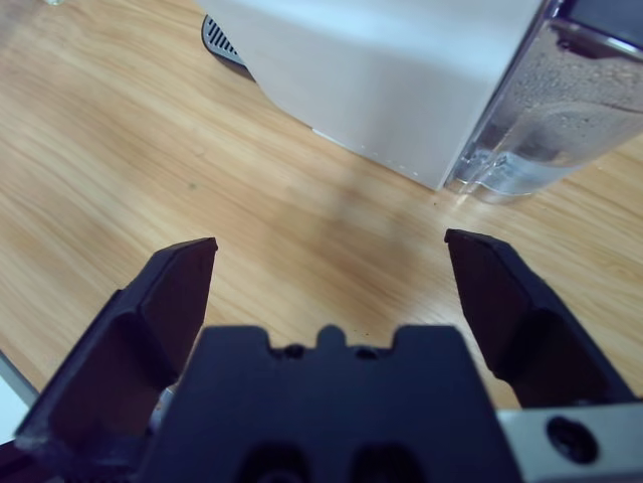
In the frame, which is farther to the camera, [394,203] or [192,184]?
[192,184]

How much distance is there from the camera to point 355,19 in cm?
12.1

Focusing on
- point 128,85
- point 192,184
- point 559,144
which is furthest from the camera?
point 128,85

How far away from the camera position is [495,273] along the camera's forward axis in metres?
0.092

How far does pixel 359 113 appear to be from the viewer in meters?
0.193

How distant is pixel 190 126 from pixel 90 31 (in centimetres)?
19.9

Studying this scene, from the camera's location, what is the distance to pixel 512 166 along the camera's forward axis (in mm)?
171

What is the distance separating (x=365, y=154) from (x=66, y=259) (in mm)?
330

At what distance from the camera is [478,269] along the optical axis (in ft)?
0.335

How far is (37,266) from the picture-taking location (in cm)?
32.4

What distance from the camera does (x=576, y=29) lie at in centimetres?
8.1

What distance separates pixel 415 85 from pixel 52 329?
1.343ft

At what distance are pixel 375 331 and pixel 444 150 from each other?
14.6 centimetres

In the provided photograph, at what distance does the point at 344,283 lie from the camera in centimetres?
25.5

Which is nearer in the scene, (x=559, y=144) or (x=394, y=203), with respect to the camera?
(x=559, y=144)

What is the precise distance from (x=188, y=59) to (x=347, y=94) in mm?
227

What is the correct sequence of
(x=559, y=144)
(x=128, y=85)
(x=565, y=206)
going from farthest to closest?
(x=128, y=85), (x=565, y=206), (x=559, y=144)

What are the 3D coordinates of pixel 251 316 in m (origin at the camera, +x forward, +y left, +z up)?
(0.268, 0.070, -0.055)

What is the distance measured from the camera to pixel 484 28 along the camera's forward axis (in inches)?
3.78

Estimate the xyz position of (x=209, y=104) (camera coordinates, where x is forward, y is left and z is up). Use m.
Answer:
(0.296, 0.120, 0.150)

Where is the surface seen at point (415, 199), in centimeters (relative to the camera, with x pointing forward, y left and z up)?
(24.9, -7.2, 4.7)

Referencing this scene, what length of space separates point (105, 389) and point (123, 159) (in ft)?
1.056

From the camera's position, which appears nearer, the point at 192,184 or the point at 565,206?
the point at 565,206
